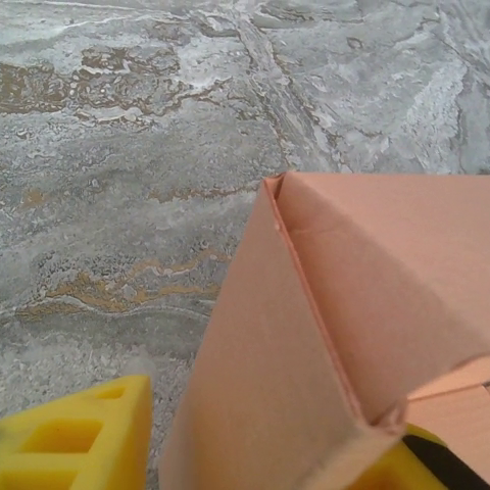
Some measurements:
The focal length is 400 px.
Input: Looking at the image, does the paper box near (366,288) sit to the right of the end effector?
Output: yes
